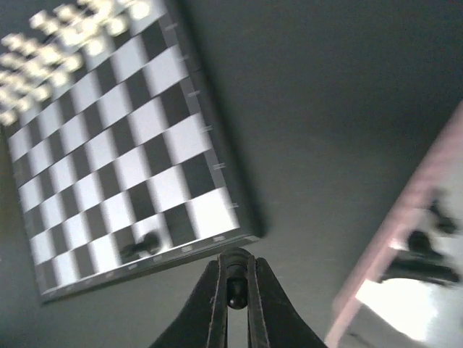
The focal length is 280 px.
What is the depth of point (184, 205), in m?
0.231
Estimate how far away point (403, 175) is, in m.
0.177
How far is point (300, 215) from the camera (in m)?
0.205
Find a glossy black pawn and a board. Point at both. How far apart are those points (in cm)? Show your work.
Glossy black pawn: at (445, 225), depth ≈ 16.4 cm
Board: at (123, 157), depth ≈ 26.1 cm
Offset in the image plane ≈ 22.9 cm
Depth offset = 26.1 − 16.4 = 9.7 cm
Distance = √(offset in the image plane² + depth offset²) = √(22.9² + 9.7²) = 24.9 cm
